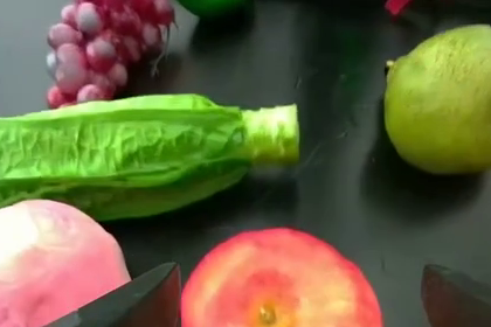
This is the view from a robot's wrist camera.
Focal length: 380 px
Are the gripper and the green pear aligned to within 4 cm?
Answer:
No
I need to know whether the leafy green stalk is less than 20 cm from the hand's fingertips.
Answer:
Yes
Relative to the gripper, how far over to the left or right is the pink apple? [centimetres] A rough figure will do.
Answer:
10 cm left
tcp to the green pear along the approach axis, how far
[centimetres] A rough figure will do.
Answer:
8 cm
